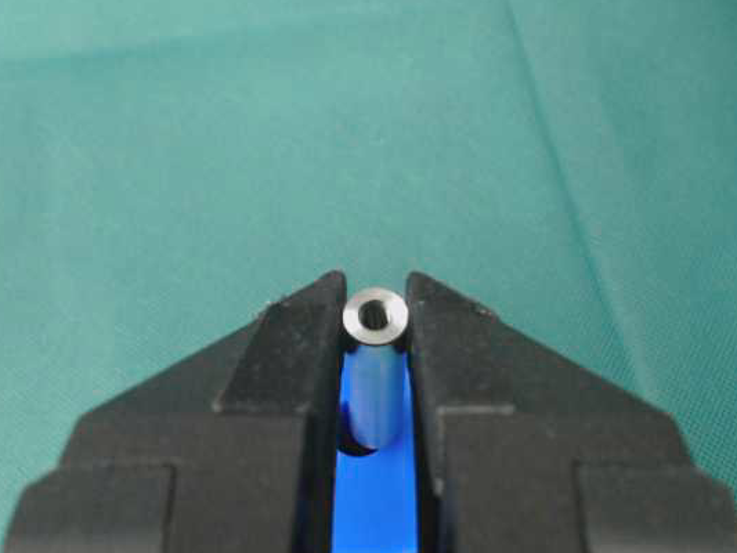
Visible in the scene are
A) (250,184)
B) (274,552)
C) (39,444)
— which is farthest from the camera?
(250,184)

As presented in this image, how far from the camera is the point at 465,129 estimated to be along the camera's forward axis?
292 mm

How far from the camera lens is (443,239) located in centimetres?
27.2

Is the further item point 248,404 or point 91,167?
point 91,167

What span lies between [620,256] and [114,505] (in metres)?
0.214

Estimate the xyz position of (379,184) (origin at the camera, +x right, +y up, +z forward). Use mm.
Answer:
(3, 29, 283)

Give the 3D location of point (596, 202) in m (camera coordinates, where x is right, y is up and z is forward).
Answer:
(0.071, 0.023, 0.277)

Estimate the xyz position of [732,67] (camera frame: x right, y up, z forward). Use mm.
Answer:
(122, 71, 301)

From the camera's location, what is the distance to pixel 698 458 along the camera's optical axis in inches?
9.40

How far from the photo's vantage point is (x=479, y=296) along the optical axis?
26.3 centimetres

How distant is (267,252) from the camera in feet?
0.894

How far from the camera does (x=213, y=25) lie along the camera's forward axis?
0.316 m

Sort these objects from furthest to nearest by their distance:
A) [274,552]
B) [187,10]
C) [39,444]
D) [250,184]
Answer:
1. [187,10]
2. [250,184]
3. [39,444]
4. [274,552]

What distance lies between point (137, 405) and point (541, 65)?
0.783 feet

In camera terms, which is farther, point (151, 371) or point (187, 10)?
point (187, 10)

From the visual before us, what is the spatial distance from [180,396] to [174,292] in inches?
6.77

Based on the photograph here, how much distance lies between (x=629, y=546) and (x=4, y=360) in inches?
8.65

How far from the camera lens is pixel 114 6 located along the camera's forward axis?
322mm

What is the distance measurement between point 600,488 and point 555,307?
18.2 cm

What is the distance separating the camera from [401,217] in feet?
0.908

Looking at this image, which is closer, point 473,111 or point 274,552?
point 274,552

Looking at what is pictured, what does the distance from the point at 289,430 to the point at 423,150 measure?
0.673 feet

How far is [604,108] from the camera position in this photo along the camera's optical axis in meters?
0.294
